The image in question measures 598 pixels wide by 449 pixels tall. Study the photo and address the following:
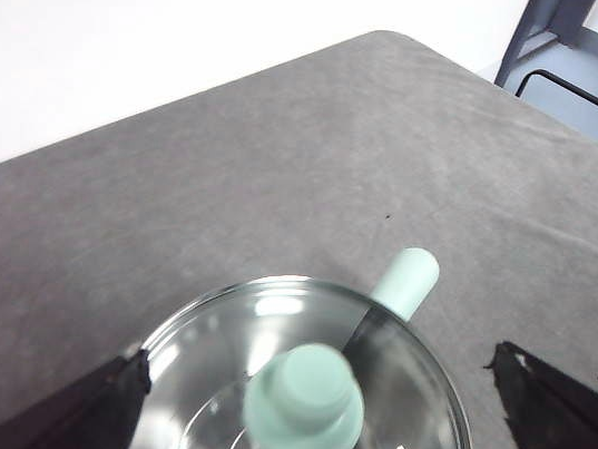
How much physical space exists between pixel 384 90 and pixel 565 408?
669 mm

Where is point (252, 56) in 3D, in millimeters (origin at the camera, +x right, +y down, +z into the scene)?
(-61, -219, 671)

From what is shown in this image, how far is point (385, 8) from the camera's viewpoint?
83.4 cm

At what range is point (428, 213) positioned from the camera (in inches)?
21.54

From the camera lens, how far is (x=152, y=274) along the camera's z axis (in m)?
0.44

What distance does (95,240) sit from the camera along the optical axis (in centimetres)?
45.5

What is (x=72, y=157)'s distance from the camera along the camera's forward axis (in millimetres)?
522

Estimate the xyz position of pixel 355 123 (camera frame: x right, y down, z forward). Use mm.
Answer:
(73, -130, 647)

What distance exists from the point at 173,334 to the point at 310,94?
0.49 meters

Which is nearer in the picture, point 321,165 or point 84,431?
point 84,431

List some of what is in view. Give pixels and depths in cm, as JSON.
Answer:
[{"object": "small knob", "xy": [305, 403], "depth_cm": 18.7}]

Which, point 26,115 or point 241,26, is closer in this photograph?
point 26,115

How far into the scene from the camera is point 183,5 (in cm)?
55.0

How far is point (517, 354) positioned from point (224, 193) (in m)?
0.44

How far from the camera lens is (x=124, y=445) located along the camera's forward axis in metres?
0.11

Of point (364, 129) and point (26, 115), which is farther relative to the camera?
point (364, 129)

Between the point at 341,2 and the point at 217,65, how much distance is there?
230 millimetres

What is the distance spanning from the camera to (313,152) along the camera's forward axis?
0.59 m
